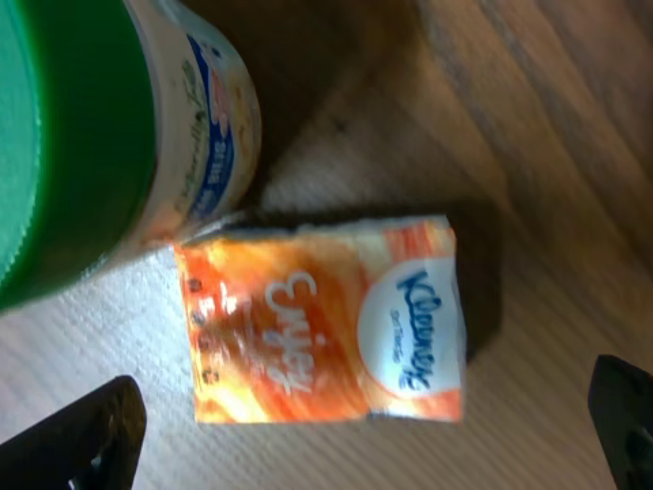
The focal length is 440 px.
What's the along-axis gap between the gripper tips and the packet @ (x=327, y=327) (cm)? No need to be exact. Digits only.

2

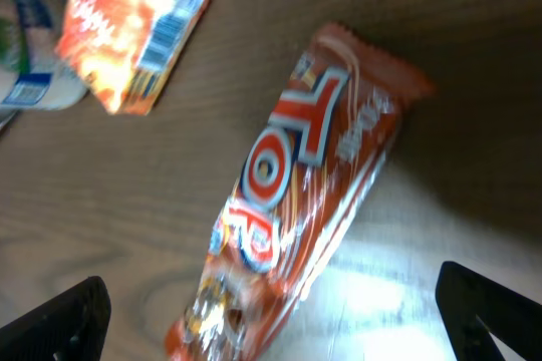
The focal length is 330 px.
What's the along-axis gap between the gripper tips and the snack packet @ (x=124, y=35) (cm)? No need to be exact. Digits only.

8

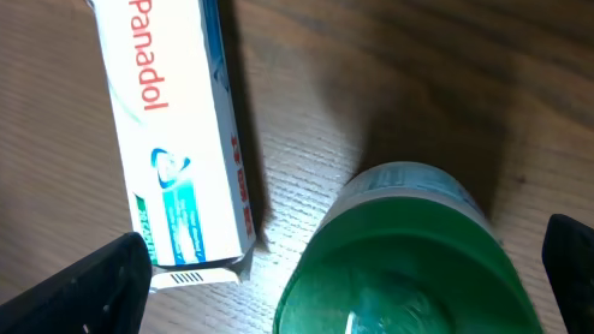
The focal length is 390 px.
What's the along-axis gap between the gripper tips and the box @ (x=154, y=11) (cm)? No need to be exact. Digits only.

9

